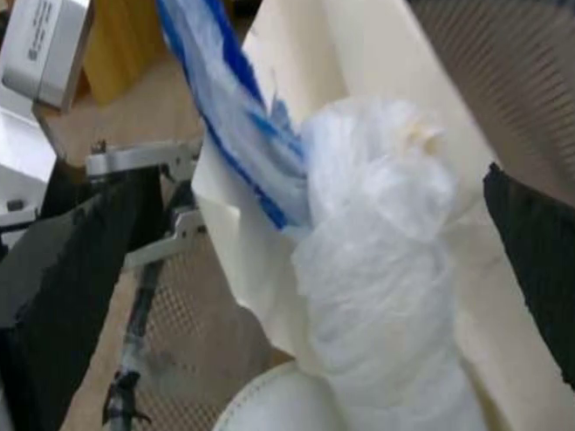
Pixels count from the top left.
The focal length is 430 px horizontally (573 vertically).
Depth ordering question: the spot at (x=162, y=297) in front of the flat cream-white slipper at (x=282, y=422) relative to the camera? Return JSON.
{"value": false}
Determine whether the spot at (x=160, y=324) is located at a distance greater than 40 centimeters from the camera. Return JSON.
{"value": false}
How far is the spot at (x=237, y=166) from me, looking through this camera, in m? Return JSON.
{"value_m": 0.147}
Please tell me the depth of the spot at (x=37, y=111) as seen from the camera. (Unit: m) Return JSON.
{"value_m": 0.173}
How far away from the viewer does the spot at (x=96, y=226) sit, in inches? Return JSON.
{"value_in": 3.7}
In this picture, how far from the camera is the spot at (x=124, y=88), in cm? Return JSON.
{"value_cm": 143.4}
